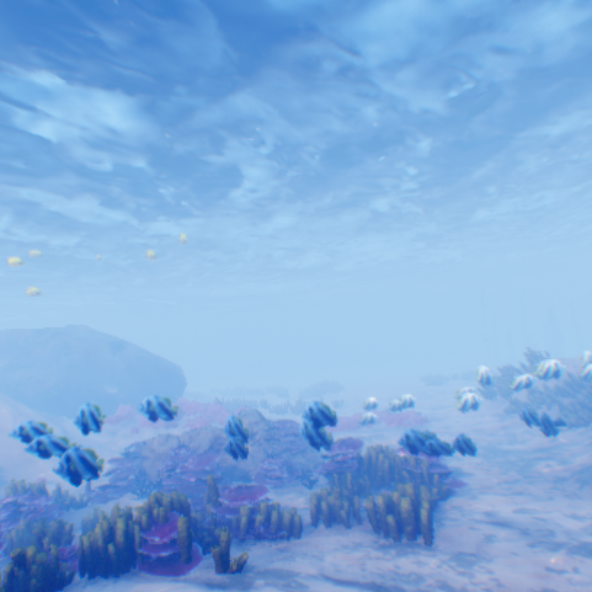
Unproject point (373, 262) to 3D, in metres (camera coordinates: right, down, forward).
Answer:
(8.36, -3.70, 54.24)

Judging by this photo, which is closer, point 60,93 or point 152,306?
point 60,93

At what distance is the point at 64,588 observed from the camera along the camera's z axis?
5.81 m

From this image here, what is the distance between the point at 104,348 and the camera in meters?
26.8

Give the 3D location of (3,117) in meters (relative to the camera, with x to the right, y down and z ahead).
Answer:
(-10.40, -6.34, 15.58)

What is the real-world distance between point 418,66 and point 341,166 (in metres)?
8.20

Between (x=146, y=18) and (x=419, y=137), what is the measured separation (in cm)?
1404

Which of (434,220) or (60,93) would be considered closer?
(60,93)

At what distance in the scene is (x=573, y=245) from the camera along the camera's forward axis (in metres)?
58.8

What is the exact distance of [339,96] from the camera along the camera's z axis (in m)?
17.9

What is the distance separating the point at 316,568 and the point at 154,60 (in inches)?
557

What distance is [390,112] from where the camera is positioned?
19.8m

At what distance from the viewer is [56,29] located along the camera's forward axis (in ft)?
39.8

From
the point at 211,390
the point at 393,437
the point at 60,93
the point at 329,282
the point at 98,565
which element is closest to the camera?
the point at 98,565

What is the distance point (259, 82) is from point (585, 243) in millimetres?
54845

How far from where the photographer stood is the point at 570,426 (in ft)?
48.2

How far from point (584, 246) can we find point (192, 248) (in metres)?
48.8

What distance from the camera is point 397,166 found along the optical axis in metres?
25.8

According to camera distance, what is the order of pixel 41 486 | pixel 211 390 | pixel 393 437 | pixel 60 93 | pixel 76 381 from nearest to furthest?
pixel 41 486 → pixel 60 93 → pixel 393 437 → pixel 76 381 → pixel 211 390

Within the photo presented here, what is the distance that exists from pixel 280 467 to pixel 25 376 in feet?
66.6

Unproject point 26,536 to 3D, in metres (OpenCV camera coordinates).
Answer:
(-5.12, 4.56, 8.16)

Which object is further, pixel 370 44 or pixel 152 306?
pixel 152 306

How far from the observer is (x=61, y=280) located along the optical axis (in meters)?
43.0
